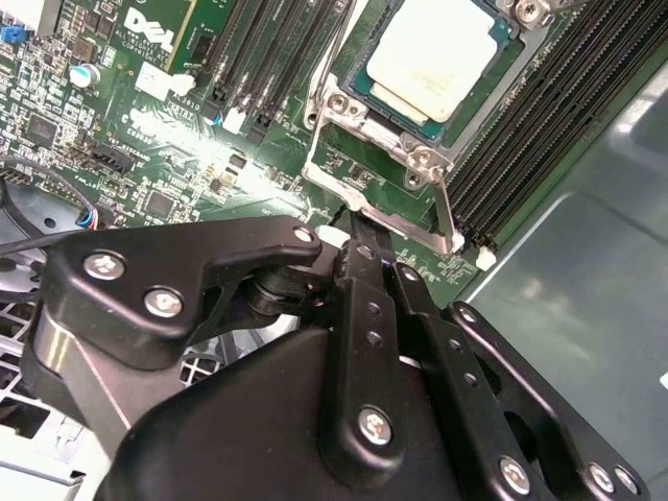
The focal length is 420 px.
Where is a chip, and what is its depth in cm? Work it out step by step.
Pixel: (40, 130)
Endpoints: (28, 127), (54, 136)
Span in the image = √((54 − 28)² + (136 − 127)²) = 28 px
Real span ≈ 1.1 cm
Distance from the camera = focal length × real span ÷ span in the image = 420 × 1.1 ÷ 28 = 16.5 cm
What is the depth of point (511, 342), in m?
0.187
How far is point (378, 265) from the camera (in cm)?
12.8
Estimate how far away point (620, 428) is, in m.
0.130
